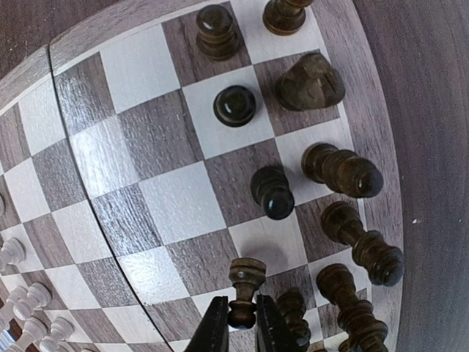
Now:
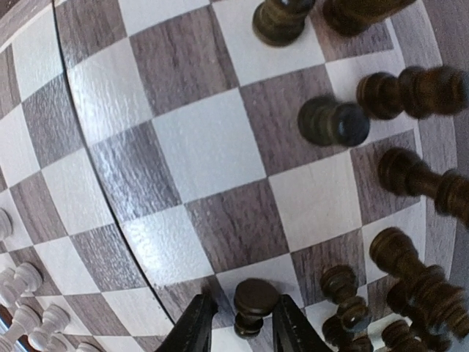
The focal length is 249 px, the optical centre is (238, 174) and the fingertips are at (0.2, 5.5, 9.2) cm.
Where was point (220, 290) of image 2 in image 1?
[195, 308]
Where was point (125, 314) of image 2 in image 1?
[121, 326]
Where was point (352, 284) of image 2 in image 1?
[299, 309]
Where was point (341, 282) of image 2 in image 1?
[289, 307]
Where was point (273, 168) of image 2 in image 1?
[231, 221]
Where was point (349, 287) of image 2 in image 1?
[297, 311]
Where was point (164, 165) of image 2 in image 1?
[149, 217]
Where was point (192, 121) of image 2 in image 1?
[169, 185]
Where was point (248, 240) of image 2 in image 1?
[214, 272]
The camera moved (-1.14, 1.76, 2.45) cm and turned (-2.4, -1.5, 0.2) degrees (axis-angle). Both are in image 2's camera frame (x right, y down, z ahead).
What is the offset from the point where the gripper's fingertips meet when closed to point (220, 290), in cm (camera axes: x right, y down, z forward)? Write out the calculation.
Same point in image 1: (195, 308)
Lens distortion: too large to triangulate
Depth by eye: about 9.2 cm
Right of the camera: about -0.7 cm
Down from the camera: about 4.7 cm
Offset = (right, down, depth) - fingertips = (-0.7, 4.7, 9.2) - (0.2, 5.5, 9.2) = (-0.9, -0.8, 0.0) cm
Between the fingers? yes
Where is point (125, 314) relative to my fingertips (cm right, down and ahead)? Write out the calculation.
Same point in image 1: (121, 326)
Lens distortion: too large to triangulate
Depth by eye: about 9.8 cm
Right of the camera: about -5.4 cm
Down from the camera: about 6.7 cm
Offset = (right, down, depth) - fingertips = (-5.4, 6.7, 9.8) - (0.2, 5.5, 9.2) = (-5.6, 1.2, 0.6) cm
Between the fingers? no
